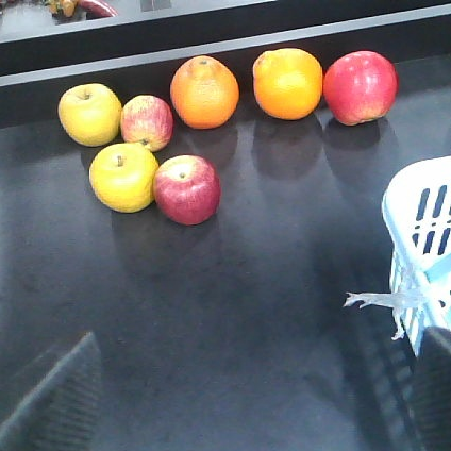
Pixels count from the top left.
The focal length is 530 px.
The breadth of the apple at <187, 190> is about 7.6 centimeters.
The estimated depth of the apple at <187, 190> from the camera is 58.4 centimeters.
